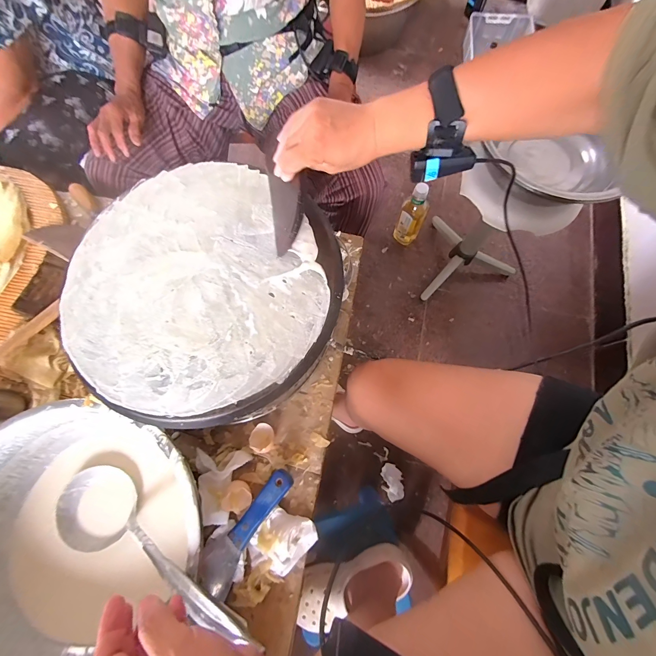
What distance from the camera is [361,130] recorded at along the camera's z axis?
1.087ft

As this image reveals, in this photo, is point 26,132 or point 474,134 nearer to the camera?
point 474,134

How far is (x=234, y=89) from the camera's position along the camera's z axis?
25.20 inches

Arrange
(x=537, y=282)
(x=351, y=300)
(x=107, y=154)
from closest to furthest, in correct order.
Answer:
(x=351, y=300) → (x=107, y=154) → (x=537, y=282)

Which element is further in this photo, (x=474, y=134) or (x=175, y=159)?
(x=175, y=159)

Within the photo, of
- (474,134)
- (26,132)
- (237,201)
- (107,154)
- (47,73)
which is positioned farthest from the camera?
(47,73)

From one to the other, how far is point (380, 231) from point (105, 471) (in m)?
1.02

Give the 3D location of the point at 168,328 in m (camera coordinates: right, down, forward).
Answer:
(-0.200, 0.000, 0.386)

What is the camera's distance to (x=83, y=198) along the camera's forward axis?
0.61 m

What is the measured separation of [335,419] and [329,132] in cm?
74.9

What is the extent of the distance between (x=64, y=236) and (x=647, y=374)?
2.771 feet

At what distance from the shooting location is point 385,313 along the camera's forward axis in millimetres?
1047

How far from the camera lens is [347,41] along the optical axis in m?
0.60

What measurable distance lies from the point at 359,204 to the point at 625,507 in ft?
2.06

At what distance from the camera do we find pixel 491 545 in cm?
48.1

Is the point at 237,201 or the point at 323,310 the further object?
the point at 237,201

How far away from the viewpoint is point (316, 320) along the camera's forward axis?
39.3cm

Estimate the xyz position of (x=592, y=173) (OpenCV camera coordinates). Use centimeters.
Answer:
(49.2, -28.8, 57.2)

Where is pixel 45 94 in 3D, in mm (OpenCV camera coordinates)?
(-671, -554, 730)

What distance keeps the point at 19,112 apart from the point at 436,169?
0.95 meters

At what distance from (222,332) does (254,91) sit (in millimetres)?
569

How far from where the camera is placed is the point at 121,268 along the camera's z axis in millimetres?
411

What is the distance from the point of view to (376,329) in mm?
1029
